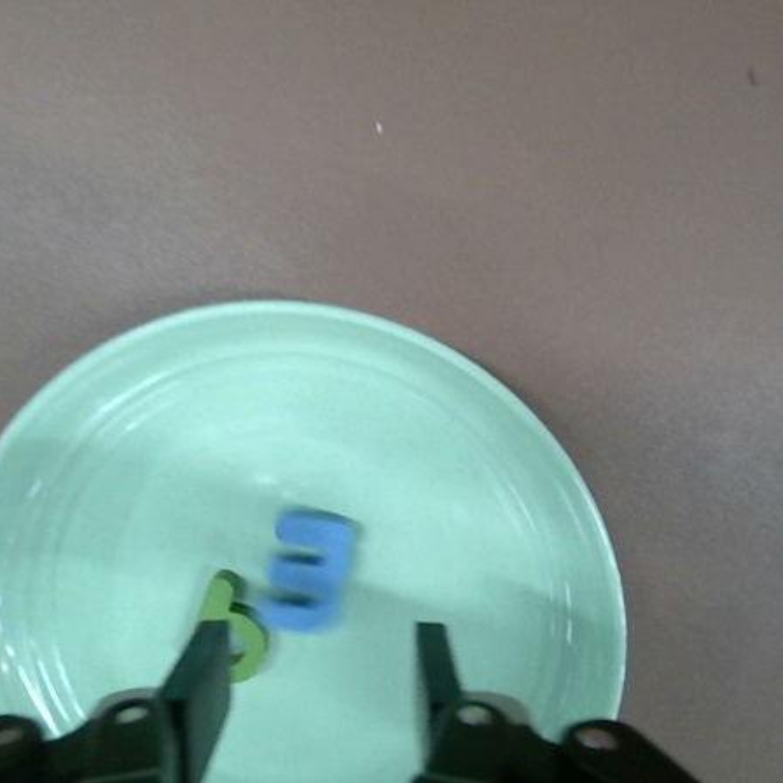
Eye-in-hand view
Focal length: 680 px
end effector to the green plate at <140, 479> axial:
5.3 cm.
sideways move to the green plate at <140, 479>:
6.0 cm to the left.
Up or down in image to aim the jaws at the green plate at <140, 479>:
Up.
